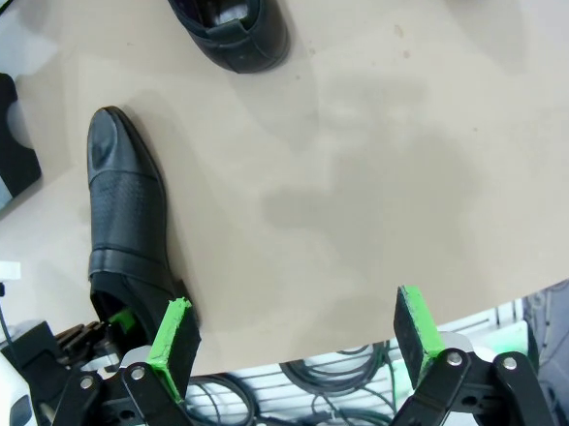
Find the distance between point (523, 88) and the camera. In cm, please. 25.3 cm
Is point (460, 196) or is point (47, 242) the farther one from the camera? point (47, 242)
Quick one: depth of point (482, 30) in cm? 24.8 cm
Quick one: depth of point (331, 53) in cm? 28.4 cm
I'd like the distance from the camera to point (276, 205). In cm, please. 33.0 cm
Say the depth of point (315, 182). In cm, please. 31.7 cm
